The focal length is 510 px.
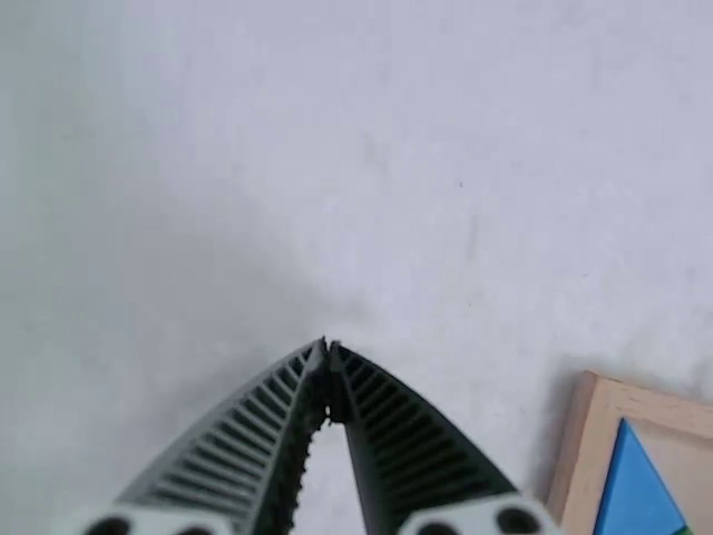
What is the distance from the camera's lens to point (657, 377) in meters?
0.141

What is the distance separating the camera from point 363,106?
13.7 centimetres

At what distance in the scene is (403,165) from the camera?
13.8 centimetres

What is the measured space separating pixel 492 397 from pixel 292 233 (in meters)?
0.071

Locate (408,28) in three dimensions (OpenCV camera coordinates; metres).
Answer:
(0.017, -0.062, 0.137)

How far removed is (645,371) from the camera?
0.463 ft

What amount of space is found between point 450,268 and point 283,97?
6.5 cm

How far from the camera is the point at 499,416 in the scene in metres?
0.140

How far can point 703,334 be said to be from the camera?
14.3 centimetres

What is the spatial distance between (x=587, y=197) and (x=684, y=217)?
2.9 cm

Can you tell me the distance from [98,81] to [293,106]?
51 mm

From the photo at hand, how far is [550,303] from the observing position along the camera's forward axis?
0.462ft

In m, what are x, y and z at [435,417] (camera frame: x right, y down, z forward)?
(0.017, 0.029, 0.094)

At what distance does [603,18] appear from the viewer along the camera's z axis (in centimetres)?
13.9

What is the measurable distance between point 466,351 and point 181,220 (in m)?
0.085

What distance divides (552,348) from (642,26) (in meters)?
0.092

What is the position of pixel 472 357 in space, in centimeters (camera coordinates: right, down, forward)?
(3.5, 2.6, 14.0)

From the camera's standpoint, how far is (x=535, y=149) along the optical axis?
0.457 ft
